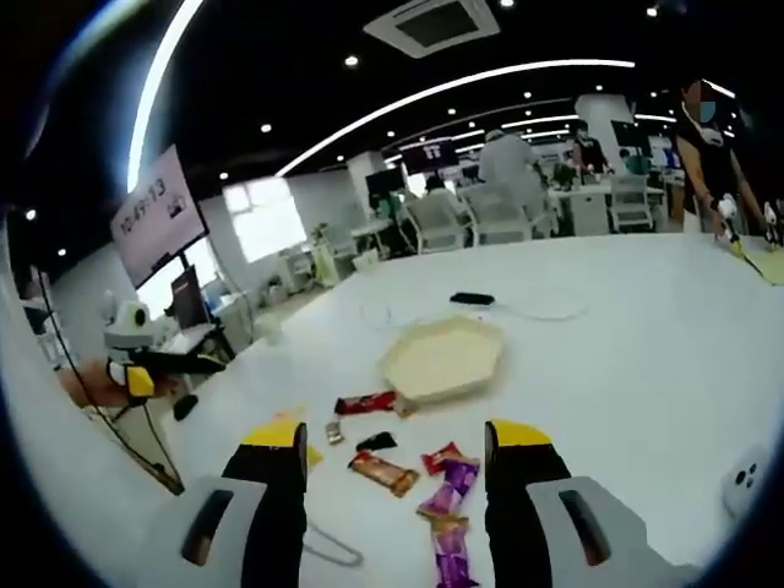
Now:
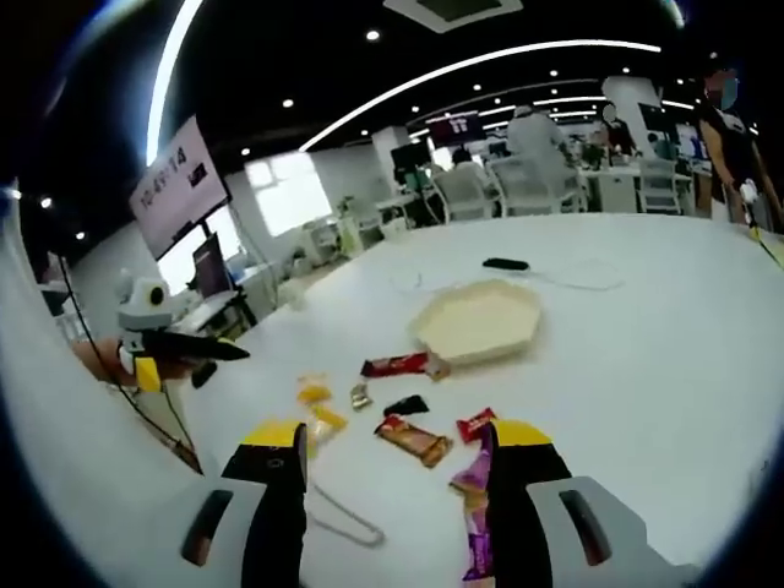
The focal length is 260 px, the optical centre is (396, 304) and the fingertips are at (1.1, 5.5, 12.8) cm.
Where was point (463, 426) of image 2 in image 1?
[428, 460]
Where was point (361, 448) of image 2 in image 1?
[337, 481]
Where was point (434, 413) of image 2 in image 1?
[401, 448]
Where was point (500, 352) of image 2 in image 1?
[462, 389]
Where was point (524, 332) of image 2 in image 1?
[485, 369]
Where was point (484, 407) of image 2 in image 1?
[447, 441]
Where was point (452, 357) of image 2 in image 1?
[417, 395]
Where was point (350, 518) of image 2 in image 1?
[331, 541]
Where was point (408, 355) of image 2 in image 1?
[377, 394]
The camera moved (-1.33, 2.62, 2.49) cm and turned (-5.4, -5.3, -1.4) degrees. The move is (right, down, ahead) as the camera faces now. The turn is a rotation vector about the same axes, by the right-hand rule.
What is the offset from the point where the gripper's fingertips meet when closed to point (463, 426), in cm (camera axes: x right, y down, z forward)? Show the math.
Match in image 1: (428, 460)
Lens distortion: too large to triangulate
Depth: about 23.8 cm
Right of the camera: about 6.8 cm
Down from the camera: about 12.5 cm
Offset = (right, down, depth) - fingertips = (6.8, 12.5, 23.8) - (1.1, 5.5, 12.8) = (5.7, 7.0, 11.0) cm
Would the fingertips close on that exact spot? no
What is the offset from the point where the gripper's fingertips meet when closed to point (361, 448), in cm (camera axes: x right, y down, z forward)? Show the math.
Match in image 1: (337, 481)
Lens distortion: too large to triangulate
Depth: about 26.1 cm
Right of the camera: about -3.9 cm
Down from the camera: about 16.5 cm
Offset = (right, down, depth) - fingertips = (-3.9, 16.5, 26.1) - (1.1, 5.5, 12.8) = (-5.0, 11.0, 13.3) cm
Would the fingertips close on that exact spot? no
